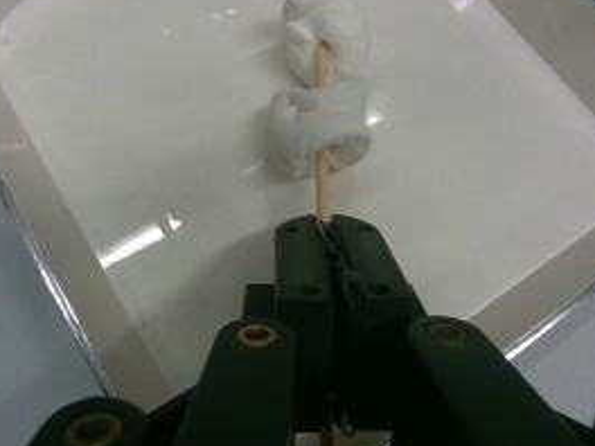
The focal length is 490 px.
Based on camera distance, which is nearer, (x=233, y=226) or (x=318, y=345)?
(x=318, y=345)

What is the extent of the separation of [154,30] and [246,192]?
0.055 m

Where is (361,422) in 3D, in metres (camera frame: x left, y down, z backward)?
(-0.010, 0.033, -0.079)

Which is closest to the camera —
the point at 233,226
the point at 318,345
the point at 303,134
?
the point at 318,345

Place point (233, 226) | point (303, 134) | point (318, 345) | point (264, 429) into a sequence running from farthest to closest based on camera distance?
point (233, 226) > point (303, 134) > point (318, 345) > point (264, 429)

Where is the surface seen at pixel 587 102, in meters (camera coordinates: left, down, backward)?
(-0.080, -0.033, -0.140)

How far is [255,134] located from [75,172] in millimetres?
46

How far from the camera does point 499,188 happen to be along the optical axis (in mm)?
131

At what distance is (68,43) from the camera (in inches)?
5.17

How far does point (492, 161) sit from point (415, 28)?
4.6 centimetres

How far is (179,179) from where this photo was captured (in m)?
0.121

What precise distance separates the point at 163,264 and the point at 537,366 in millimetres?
91

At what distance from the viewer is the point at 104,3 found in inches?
5.38

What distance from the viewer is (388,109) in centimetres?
13.6

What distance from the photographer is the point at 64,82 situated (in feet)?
0.417

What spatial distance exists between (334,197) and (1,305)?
0.082 m

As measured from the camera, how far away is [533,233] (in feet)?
0.416

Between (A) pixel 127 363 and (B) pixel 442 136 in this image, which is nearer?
(A) pixel 127 363

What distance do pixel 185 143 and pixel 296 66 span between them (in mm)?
35

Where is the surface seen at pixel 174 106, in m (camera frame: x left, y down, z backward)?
(0.032, -0.030, -0.128)

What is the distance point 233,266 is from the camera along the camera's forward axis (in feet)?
0.377

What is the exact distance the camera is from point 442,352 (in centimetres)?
6.6

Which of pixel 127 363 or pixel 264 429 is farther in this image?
pixel 127 363
